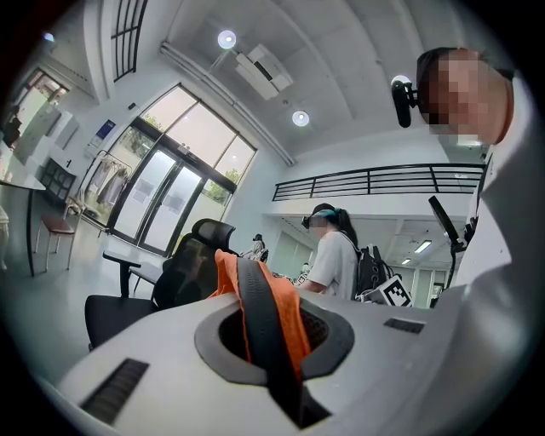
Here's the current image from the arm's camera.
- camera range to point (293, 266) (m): 5.72
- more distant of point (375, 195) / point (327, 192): point (327, 192)
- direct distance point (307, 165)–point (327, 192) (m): 1.45
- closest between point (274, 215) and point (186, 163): point (186, 163)
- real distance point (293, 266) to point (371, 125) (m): 6.28
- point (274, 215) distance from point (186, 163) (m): 2.86
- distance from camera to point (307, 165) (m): 4.10
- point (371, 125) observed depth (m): 2.92
